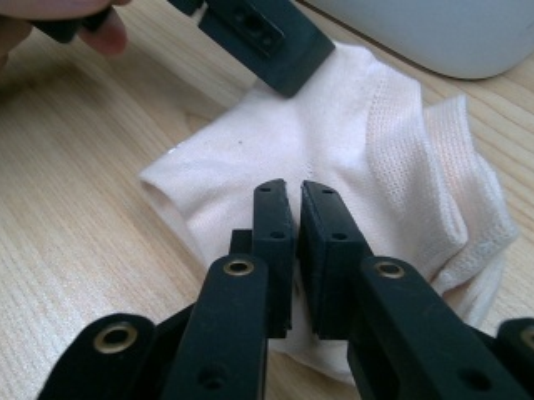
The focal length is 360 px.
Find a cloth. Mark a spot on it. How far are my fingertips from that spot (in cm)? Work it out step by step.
Where the fingertips would meet: at (291, 220), depth ≈ 11.2 cm
Cloth: at (351, 137), depth ≈ 10.2 cm
Forward = object depth − fingertip depth = 10.2 − 11.2 = -1.0 cm
Right of the fingertips ≈ 1.6 cm
Down from the fingertips ≈ -2.4 cm
Total distance = √(forward² + right² + down²) = √((-1.0)² + 1.6² + (-2.4)²) = 3.1 cm
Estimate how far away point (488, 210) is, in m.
0.08
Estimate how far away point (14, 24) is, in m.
0.12
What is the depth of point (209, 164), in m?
0.10
